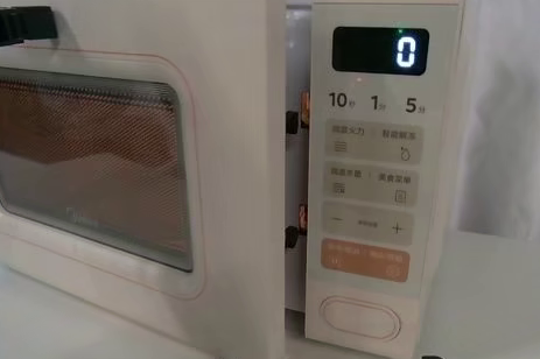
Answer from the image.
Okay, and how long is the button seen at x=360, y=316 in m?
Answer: 0.058
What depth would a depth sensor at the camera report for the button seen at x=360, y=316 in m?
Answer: 0.324
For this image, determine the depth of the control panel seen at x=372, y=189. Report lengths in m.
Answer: 0.285
